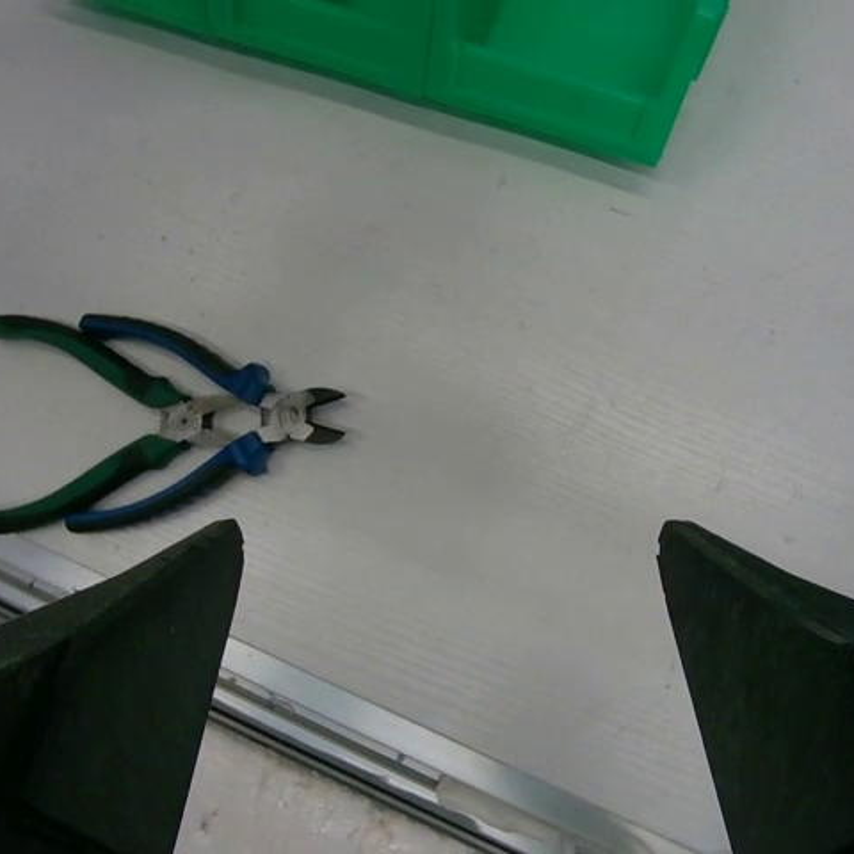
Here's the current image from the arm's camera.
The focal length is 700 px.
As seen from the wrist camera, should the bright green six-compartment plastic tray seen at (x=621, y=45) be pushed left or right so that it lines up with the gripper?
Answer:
Left.
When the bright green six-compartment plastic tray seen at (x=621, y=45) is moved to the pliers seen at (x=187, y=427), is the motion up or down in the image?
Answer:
Down.
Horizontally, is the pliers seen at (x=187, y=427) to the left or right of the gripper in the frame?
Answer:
Left.
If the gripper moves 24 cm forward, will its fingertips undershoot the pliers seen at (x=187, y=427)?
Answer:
No.
